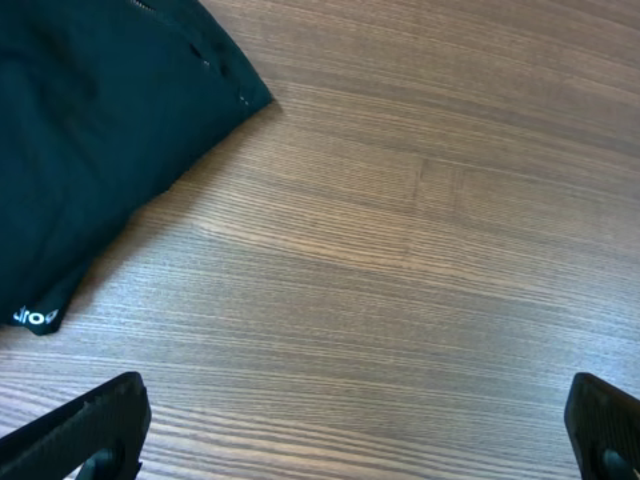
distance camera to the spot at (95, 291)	315 millimeters
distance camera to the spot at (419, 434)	319 millimeters
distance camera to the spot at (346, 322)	327 millimeters
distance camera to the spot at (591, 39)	384 millimeters
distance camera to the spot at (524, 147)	361 millimeters
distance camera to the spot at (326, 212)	338 millimeters
